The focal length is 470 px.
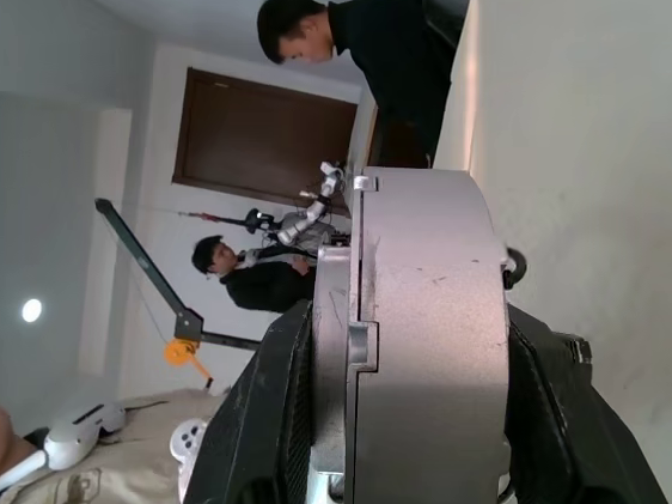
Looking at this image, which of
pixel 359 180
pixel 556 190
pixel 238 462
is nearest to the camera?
pixel 238 462

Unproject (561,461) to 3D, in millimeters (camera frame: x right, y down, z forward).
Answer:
(29, 27, 61)

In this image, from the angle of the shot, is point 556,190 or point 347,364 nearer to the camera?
point 347,364

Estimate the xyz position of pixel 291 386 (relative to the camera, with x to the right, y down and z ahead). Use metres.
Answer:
(-0.007, 0.020, 0.070)

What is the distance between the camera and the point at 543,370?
7.0cm

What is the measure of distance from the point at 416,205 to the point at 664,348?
0.147 m

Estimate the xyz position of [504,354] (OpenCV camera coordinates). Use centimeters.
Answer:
(2.5, 1.5, 7.0)

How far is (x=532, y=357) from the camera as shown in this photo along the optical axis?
7.4cm

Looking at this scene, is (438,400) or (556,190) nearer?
(438,400)

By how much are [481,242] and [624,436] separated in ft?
0.111

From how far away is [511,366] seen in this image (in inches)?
3.11

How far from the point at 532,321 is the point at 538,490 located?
27mm

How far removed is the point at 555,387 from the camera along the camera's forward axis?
6.8cm

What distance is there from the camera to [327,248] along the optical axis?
0.093 m

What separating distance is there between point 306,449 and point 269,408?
0.061 feet

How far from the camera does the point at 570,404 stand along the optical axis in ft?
0.216

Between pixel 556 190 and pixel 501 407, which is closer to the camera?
pixel 501 407

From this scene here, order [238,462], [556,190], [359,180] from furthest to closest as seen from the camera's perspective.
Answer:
[556,190] > [359,180] > [238,462]

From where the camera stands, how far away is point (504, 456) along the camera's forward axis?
7.0 centimetres

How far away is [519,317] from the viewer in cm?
8.2

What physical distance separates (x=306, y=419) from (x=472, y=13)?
577 millimetres

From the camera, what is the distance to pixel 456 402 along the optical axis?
2.70 inches
